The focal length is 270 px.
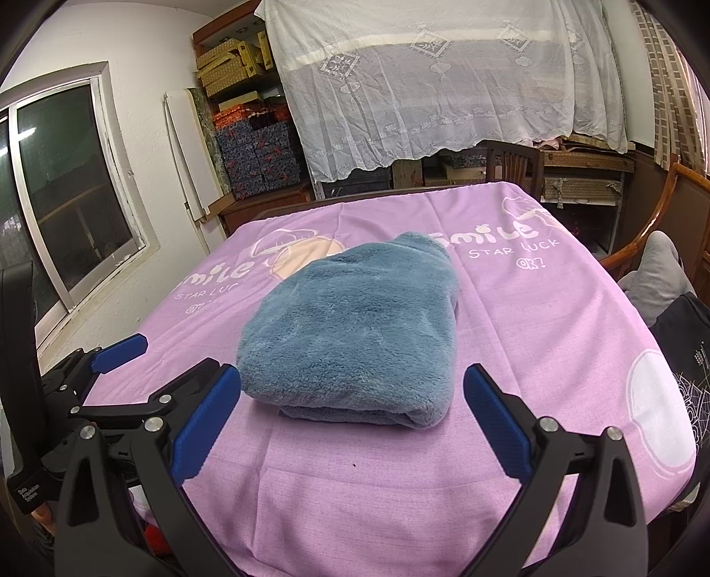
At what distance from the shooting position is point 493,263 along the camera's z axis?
415 millimetres

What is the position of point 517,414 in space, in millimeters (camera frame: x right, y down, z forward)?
(56, 41, 72)

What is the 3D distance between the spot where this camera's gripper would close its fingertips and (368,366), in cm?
7.4

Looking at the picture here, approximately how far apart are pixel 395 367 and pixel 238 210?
1711mm

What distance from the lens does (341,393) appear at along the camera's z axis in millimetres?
204

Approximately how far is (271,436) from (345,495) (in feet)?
0.332

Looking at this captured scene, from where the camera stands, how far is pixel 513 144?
34.72 inches

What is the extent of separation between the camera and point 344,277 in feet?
0.965

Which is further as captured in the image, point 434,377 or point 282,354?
point 282,354

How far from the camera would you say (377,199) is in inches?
30.75

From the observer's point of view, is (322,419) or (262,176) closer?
(322,419)

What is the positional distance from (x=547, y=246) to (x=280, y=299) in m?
0.482

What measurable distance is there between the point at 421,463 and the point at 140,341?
0.889ft

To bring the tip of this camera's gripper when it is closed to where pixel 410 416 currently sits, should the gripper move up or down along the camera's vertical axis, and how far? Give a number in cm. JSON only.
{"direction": "down", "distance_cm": 6.5}

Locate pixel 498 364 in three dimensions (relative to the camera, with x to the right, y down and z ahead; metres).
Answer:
(0.161, 0.079, 0.261)

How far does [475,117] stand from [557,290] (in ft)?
3.859

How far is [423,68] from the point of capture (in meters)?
0.956

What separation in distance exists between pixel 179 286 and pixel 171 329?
0.198 m

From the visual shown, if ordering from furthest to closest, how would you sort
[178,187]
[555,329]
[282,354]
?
1. [178,187]
2. [555,329]
3. [282,354]

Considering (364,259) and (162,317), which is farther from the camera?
(162,317)

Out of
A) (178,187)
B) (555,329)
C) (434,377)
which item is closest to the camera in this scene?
(434,377)

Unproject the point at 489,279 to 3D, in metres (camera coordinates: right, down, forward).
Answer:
(0.214, -0.019, 0.384)

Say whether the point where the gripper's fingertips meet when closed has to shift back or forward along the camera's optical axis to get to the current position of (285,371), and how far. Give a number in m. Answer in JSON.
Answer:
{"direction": "forward", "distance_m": 0.086}

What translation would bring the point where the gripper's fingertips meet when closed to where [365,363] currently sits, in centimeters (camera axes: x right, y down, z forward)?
(1.0, 1.8, 7.3)

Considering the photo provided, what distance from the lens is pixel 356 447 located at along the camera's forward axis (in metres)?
0.221

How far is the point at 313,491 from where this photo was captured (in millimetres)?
188

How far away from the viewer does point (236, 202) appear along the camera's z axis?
1.739 metres
